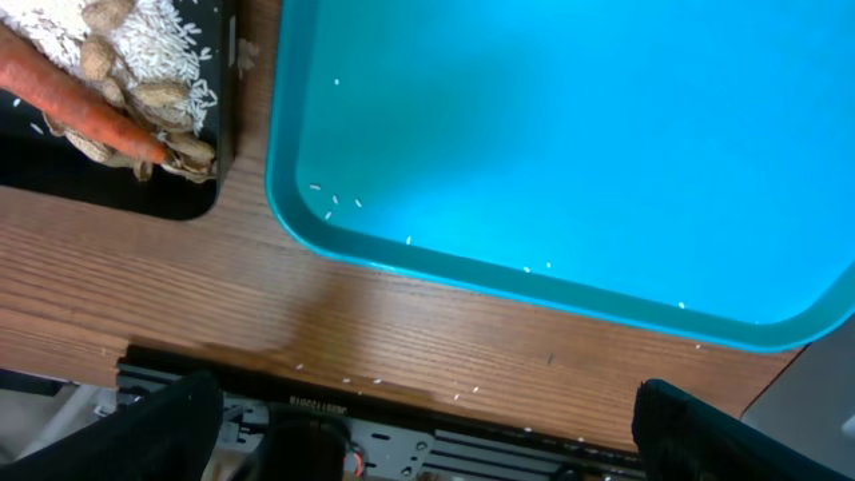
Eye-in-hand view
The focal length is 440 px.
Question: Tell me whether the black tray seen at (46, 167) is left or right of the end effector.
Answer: left

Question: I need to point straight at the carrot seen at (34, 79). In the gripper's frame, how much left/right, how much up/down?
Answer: left 7.3 in and up 2.0 in

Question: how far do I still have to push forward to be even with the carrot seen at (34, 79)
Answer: 5.7 in

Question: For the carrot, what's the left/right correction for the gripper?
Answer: left 7.3 in

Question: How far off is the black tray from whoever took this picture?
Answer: 9.6 in

